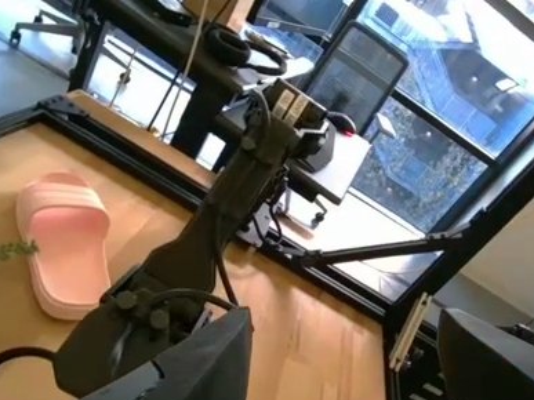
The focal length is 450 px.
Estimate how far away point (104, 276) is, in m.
0.54
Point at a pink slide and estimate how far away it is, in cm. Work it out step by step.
Location: (62, 218)
Endpoints: (36, 253), (105, 236)
Apparent span = sqrt((105 - 36)**2 + (253 - 236)**2) = 71 px
True span ~ 8.3 cm
Distance = focal length * true span / apparent span = 450 * 8.3 / 71 = 52.6 cm
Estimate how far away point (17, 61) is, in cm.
238.4
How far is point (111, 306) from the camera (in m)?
0.32
